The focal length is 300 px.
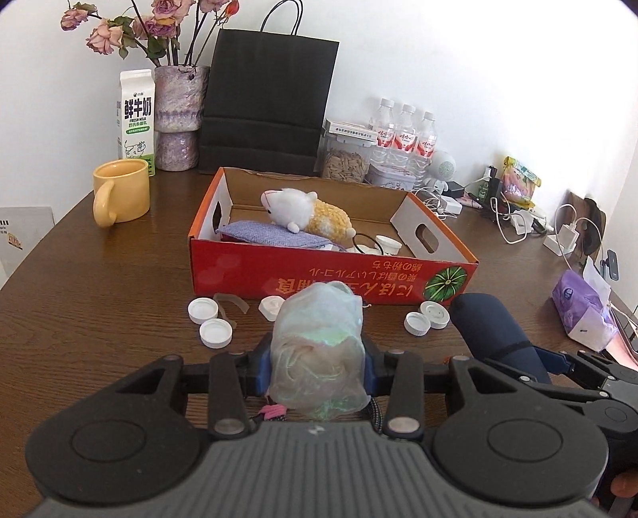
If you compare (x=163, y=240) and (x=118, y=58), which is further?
(x=118, y=58)

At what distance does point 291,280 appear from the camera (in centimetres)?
29.8

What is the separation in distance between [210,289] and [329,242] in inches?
5.76

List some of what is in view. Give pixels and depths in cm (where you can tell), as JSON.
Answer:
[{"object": "purple cloth pouch", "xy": [271, 237], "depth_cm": 31.6}, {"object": "red cardboard box", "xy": [327, 274]}, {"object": "small white cup", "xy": [386, 244]}, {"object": "translucent iridescent pouch", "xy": [319, 343], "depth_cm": 11.3}, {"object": "purple tissue pack", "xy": [583, 314]}, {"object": "yellow mug", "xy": [119, 191], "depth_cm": 35.3}]

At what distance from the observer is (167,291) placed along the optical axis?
29.2 cm

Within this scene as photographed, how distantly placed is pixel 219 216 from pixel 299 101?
1.082 ft

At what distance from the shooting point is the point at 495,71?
2.033 feet

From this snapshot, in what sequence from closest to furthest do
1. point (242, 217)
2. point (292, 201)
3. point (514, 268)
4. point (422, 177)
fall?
point (292, 201)
point (242, 217)
point (514, 268)
point (422, 177)

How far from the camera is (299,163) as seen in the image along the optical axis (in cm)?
62.1

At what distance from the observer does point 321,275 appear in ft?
0.982

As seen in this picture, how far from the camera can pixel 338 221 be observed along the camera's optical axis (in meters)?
0.392

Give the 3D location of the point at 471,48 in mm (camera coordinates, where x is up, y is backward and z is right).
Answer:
(608, -581, 431)

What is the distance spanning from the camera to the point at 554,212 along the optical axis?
938 millimetres

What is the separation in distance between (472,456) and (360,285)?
10.69 inches

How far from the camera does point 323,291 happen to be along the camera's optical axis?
0.444 feet

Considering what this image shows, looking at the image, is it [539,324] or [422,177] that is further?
[422,177]

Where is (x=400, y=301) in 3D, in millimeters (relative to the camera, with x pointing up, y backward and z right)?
(-42, -343, 98)

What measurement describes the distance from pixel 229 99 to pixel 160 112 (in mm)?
148
